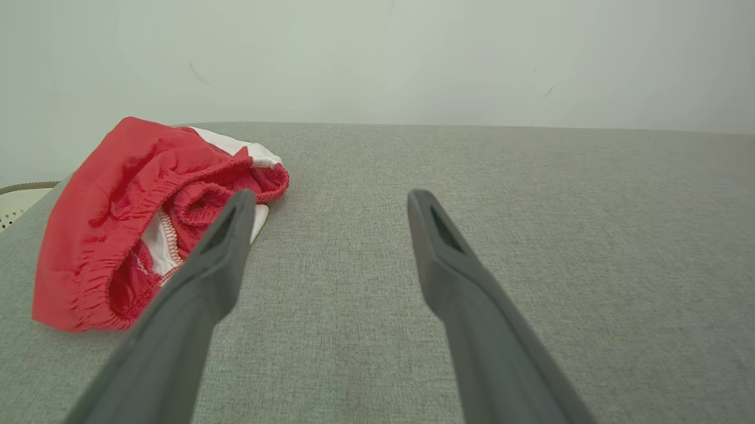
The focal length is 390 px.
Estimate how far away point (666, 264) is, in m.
0.23
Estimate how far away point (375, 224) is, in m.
0.27
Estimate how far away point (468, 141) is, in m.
0.40
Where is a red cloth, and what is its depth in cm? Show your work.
Position in the image: (152, 169)
Endpoints: (32, 304), (214, 146)
Size in the image = sqrt((214 - 32)**2 + (304 - 146)**2) = 241 px
True size ~ 14.6 cm
Depth = focal length * true size / size in the image = 390 * 14.6 / 241 = 23.6 cm
